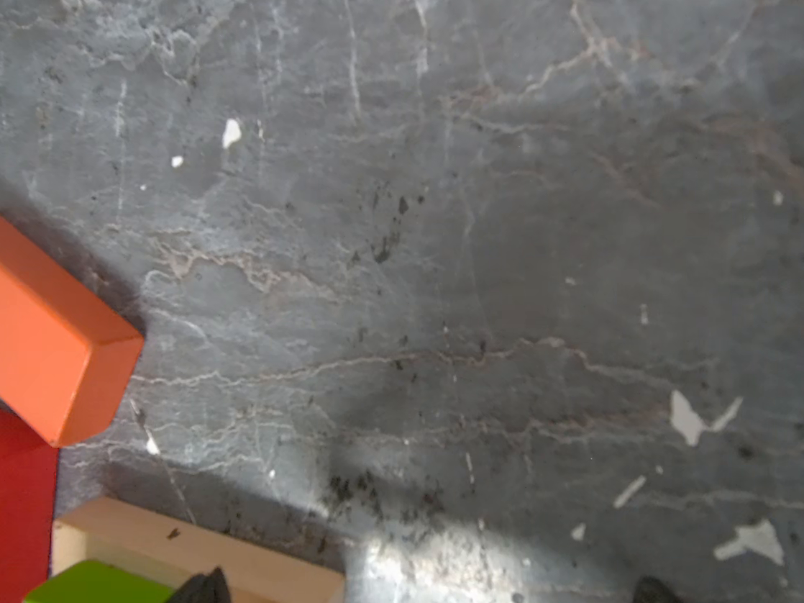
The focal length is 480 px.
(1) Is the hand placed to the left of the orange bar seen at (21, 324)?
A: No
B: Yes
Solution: A
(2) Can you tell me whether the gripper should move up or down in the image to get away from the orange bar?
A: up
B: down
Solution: B
